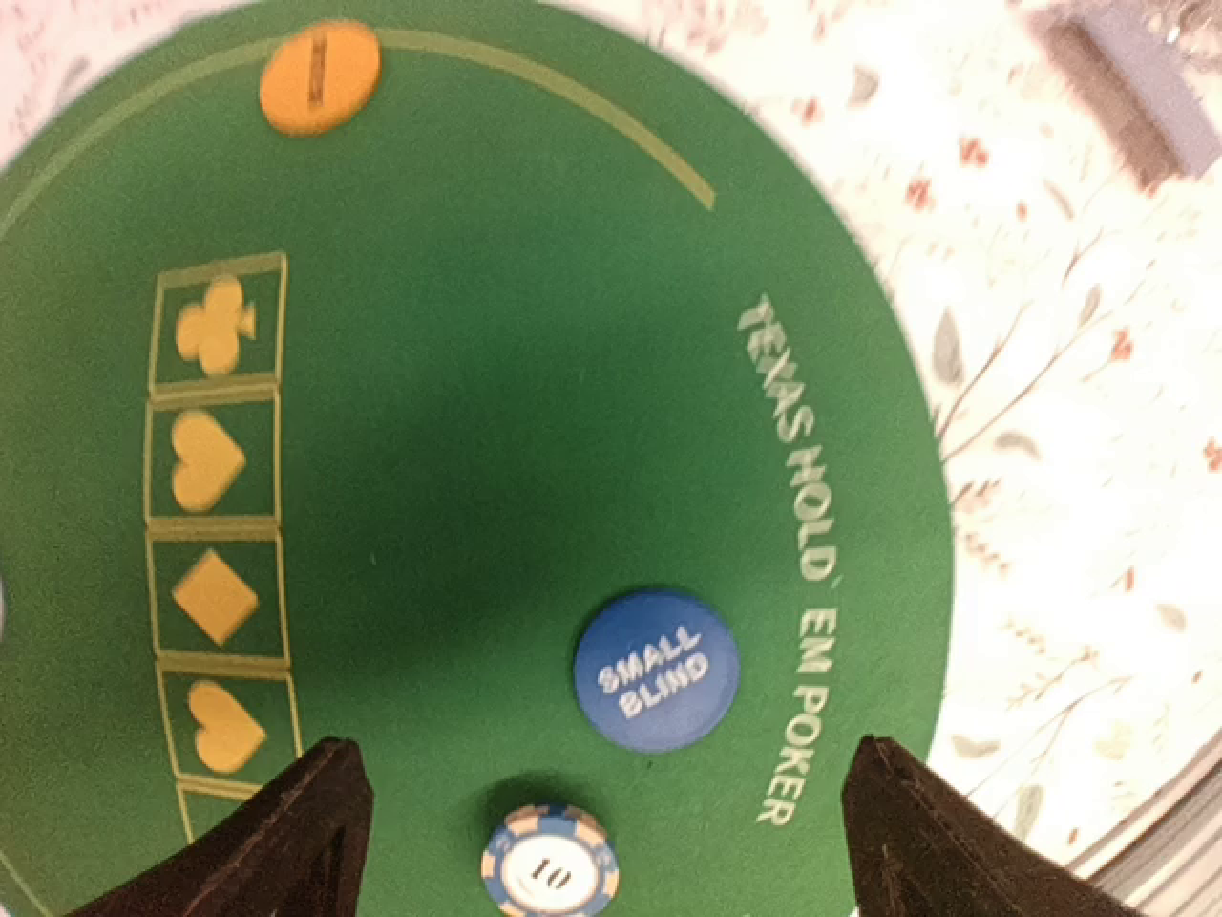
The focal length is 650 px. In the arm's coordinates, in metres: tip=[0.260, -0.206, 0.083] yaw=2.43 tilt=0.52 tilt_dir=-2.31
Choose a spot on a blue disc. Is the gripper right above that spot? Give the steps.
Blue disc: at (655, 667)
Spot straight below the gripper: (603, 662)
Error right in the image ~ 0.015 m
Error up in the image ~ -0.002 m
Image right, in the arm's axes = (cos(yaw), sin(yaw)) = (cos(2.43), sin(2.43)) = (-0.757, 0.653)
Image up, in the arm's axes = (-sin(yaw), cos(yaw)) = (-0.653, -0.757)
Move = error right * image right + error up * image up = 0.015 * (-0.757, 0.653) + (-0.002) * (-0.653, -0.757) = (-0.010, 0.011) m
Target = tip + move = (0.260, -0.206) + (-0.010, 0.011) = (0.250, -0.195) m
Length of the move = sqrt((-0.010)**2 + 0.011**2) = 0.015 m
Lined up (within 0.02 m)? 0.015 < 0.02, so yes
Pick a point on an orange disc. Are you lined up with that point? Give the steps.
Orange disc: at (319, 77)
Spot straight below the gripper: (603, 662)
Error right in the image ~ -0.098 m
Error up in the image ~ 0.185 m
Image right, in the arm's axes = (cos(yaw), sin(yaw)) = (cos(2.43), sin(2.43)) = (-0.757, 0.653)
Image up, in the arm's axes = (-sin(yaw), cos(yaw)) = (-0.653, -0.757)
Move = error right * image right + error up * image up = -0.098 * (-0.757, 0.653) + 0.185 * (-0.653, -0.757) = (-0.047, -0.204) m
Target = tip + move = (0.260, -0.206) + (-0.047, -0.204) = (0.213, -0.410) m
Length of the move = sqrt((-0.047)**2 + (-0.204)**2) = 0.209 m
Lined up (within 0.02 m)? 0.209 >= 0.02, so no
